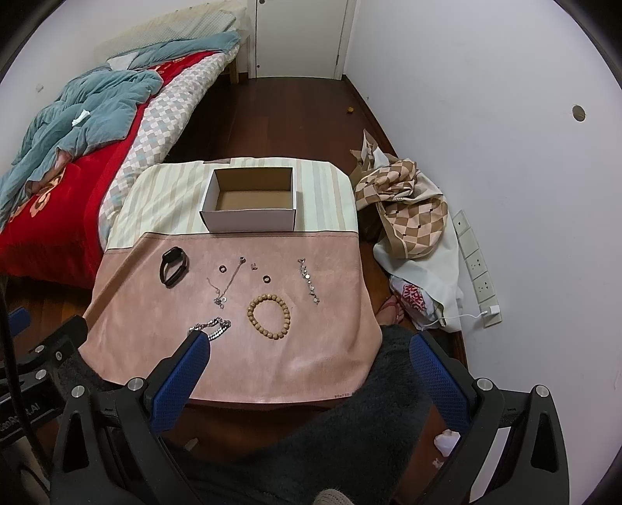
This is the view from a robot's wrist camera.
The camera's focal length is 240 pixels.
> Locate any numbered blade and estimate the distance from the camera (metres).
no numbered blade in view
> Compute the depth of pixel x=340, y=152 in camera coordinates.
approximately 1.302 m
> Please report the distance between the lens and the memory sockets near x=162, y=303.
not visible
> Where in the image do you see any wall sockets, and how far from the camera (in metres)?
x=476, y=267, 0.706 m
